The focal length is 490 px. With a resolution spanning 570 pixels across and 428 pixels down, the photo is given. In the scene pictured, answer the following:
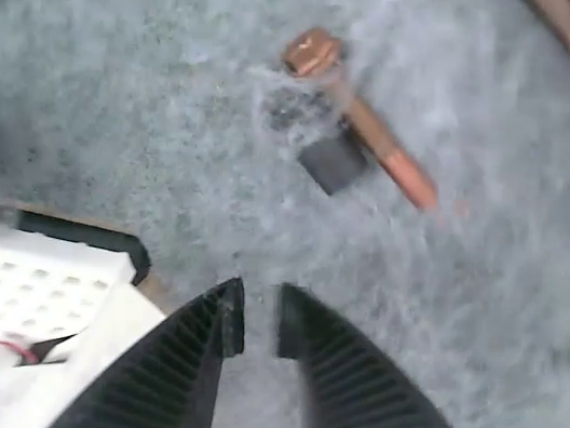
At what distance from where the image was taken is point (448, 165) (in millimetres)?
178

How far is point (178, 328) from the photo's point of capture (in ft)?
0.355

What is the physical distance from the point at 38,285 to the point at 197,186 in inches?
2.80

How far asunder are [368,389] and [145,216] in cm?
12.2

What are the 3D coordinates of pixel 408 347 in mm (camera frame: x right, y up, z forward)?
(52, -57, 206)

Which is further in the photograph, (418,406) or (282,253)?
(282,253)

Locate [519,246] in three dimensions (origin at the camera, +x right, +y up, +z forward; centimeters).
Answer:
(9.2, -1.3, 18.9)

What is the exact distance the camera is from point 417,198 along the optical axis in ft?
0.575

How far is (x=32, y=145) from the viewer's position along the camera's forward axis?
0.176 meters

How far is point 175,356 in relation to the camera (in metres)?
0.100

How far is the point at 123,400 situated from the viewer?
87 mm

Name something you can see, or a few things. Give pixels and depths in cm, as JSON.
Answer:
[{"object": "blurred bolt", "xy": [376, 132], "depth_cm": 16.9}]

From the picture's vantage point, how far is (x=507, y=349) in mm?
206

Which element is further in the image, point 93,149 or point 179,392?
point 93,149

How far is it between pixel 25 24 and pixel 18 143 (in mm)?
41

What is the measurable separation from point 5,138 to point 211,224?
0.256 ft

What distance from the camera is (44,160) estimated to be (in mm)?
179

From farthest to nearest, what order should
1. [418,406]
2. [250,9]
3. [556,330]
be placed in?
[556,330]
[250,9]
[418,406]
